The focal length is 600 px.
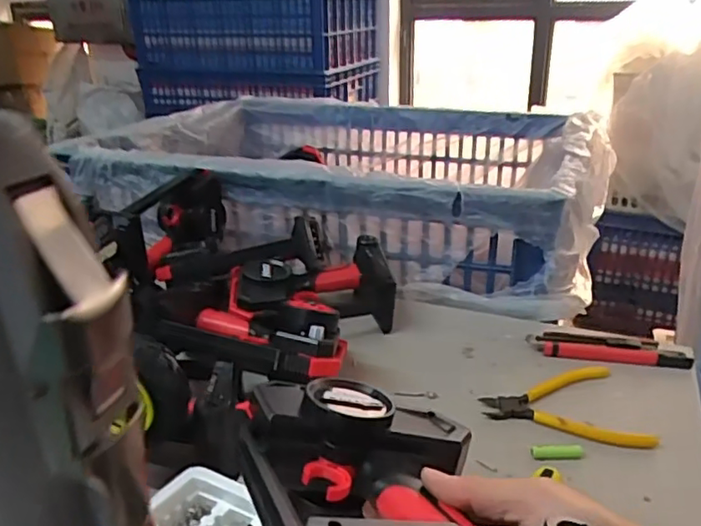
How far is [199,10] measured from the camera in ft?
7.616

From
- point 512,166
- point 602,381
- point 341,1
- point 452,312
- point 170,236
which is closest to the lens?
point 602,381

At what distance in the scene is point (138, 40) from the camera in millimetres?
2534

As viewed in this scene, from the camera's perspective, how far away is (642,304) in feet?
6.701

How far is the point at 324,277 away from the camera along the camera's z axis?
29.06 inches

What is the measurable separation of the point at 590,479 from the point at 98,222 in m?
0.553

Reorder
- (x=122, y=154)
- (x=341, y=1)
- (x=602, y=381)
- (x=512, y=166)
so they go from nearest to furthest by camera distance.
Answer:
(x=602, y=381) < (x=122, y=154) < (x=512, y=166) < (x=341, y=1)

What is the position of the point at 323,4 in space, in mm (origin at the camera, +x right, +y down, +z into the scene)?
(-98, -940, 2199)

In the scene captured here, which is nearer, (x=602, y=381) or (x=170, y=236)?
(x=602, y=381)

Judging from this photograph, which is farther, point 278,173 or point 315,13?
point 315,13

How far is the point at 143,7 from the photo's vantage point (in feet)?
7.934

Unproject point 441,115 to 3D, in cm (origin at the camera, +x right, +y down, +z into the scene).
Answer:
(20.5, -33.0, 134.7)

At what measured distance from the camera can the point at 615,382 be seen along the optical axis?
61.4 cm

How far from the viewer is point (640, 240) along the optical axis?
1946 millimetres

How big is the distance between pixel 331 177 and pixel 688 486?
0.527 metres

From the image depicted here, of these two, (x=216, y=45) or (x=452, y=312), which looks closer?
(x=452, y=312)

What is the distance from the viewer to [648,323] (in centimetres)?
205.3

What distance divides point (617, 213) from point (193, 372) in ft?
5.633

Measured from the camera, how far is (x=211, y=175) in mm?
873

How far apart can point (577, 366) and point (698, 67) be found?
1.539m

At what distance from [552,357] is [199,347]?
0.376 meters

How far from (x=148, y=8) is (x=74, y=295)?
2.615 m

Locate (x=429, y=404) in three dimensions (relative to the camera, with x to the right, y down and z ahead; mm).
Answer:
(77, 138, 588)
